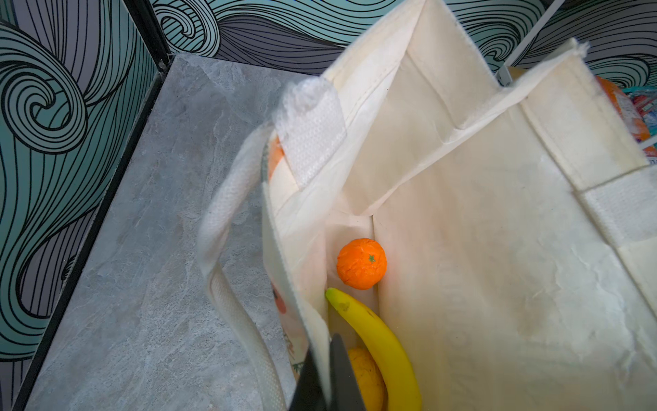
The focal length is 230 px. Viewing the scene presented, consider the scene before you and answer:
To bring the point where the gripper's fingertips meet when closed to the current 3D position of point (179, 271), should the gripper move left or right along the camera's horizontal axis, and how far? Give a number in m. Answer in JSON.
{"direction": "left", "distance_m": 0.203}

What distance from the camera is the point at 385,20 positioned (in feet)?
0.365

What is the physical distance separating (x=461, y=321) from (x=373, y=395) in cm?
12.4

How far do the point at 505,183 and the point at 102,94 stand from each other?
1.858ft

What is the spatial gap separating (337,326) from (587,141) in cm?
29.4

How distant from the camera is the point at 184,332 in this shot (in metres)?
0.297

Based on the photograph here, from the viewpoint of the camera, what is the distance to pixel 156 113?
42.0 cm

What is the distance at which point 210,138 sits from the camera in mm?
416

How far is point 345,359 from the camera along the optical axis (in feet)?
0.250

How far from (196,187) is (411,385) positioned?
1.297 feet

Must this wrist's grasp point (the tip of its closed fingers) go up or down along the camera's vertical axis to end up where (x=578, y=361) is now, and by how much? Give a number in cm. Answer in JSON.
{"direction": "down", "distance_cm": 5.7}

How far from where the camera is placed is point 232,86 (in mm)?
473

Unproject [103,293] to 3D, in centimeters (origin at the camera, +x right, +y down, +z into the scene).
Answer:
(-28.9, 10.2, 30.0)

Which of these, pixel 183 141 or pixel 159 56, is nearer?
pixel 183 141

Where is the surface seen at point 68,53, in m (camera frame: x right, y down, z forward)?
(-0.357, -0.204, 0.321)

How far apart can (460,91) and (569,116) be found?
0.062 metres

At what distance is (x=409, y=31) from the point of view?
0.123 meters

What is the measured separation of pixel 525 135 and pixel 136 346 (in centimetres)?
43.8

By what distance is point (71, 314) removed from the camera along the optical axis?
286mm

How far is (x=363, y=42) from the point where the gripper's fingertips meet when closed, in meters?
0.127

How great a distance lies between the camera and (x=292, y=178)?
4.02 inches

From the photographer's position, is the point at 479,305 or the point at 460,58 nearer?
the point at 460,58

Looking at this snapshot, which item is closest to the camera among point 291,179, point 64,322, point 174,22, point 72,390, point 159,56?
point 291,179

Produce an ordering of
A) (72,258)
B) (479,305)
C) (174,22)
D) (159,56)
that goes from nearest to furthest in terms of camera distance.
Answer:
(479,305), (72,258), (174,22), (159,56)

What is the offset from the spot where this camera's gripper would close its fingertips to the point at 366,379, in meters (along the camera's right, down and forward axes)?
(0.050, 0.132, 0.172)

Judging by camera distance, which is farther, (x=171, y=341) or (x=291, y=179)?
(x=171, y=341)

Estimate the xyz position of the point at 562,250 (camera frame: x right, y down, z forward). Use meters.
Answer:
(0.165, 0.027, 0.160)
